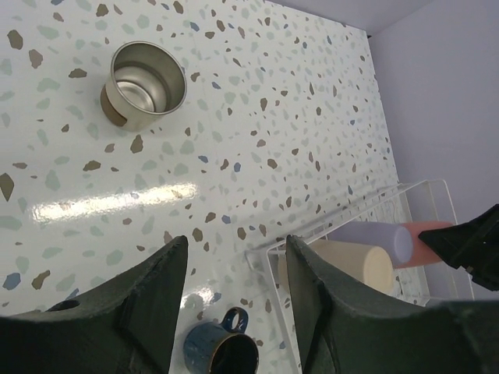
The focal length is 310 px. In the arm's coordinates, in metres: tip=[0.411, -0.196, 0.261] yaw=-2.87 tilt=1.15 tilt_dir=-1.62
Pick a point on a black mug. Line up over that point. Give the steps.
Black mug: at (205, 350)
Spot straight below the gripper: (118, 246)
Offset right in the image ≈ 0.084 m
Offset up in the image ≈ -0.111 m
Image right, in the arm's axes = (cos(yaw), sin(yaw)) = (cos(-2.87), sin(-2.87)) = (-0.963, -0.268)
Image up, in the arm's axes = (-sin(yaw), cos(yaw)) = (0.268, -0.963)
Move = offset right × image right + offset up × image up = 0.084 × (-0.963, -0.268) + (-0.111) × (0.268, -0.963) = (-0.111, 0.084) m
New position = tip + move = (0.411, -0.196) + (-0.111, 0.084) = (0.300, -0.112) m
Length of the move = √((-0.111)² + 0.084²) = 0.139 m
Lined up before the move (within 0.02 m)? 0.139 ≥ 0.02, so no
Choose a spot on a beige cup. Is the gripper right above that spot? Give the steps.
Beige cup: at (366, 262)
Spot straight below the gripper: (118, 246)
Offset right in the image ≈ 0.221 m
Offset up in the image ≈ -0.019 m
Image right, in the arm's axes = (cos(yaw), sin(yaw)) = (cos(-2.87), sin(-2.87)) = (-0.963, -0.268)
Image up, in the arm's axes = (-sin(yaw), cos(yaw)) = (0.268, -0.963)
Move = offset right × image right + offset up × image up = 0.221 × (-0.963, -0.268) + (-0.019) × (0.268, -0.963) = (-0.218, -0.041) m
New position = tip + move = (0.411, -0.196) + (-0.218, -0.041) = (0.193, -0.237) m
Length of the move = √((-0.218)² + (-0.041)²) = 0.222 m
Lined up (within 0.02 m)? 0.222 ≥ 0.02, so no
